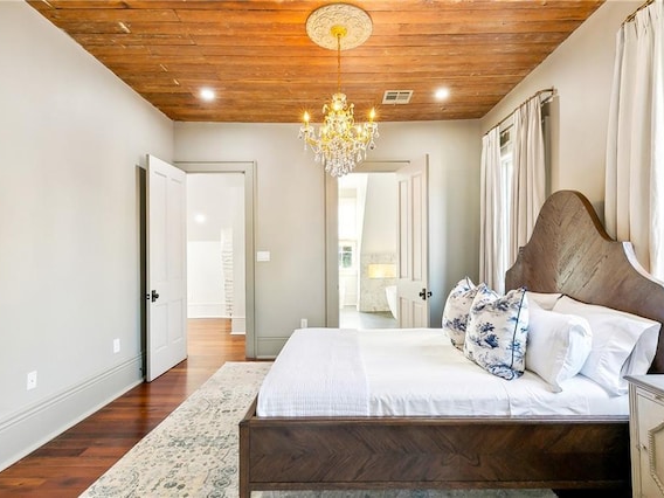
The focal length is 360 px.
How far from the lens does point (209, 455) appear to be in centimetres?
219

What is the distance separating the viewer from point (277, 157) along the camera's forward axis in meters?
4.32

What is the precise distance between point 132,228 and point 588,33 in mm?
3991

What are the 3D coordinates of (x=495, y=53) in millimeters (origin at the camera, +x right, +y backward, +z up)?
(1284, -2790, 1537)

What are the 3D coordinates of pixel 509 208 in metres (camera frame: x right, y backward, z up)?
(1.72, -3.43, 0.39)

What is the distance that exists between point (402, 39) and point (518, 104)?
144cm

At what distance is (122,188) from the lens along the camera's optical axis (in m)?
3.31

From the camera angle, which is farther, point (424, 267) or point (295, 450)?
point (424, 267)

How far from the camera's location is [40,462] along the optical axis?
7.21ft

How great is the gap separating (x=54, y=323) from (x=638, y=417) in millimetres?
3345

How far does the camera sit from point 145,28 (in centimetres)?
251

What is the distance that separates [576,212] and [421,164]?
1686 mm

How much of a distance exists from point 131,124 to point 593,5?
378 centimetres

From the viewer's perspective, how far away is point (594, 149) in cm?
236

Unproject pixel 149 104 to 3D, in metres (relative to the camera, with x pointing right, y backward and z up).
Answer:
(-1.89, -3.74, 1.49)

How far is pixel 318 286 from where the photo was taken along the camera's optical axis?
170 inches

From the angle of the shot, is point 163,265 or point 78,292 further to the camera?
point 163,265

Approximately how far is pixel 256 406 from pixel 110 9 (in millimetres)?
2588

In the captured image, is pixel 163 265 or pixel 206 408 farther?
pixel 163 265

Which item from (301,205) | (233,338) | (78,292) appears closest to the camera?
(78,292)

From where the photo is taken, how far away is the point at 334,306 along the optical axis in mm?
4273

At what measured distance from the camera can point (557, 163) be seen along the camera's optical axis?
2777 mm

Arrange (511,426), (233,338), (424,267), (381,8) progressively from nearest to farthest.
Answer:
(511,426), (381,8), (424,267), (233,338)
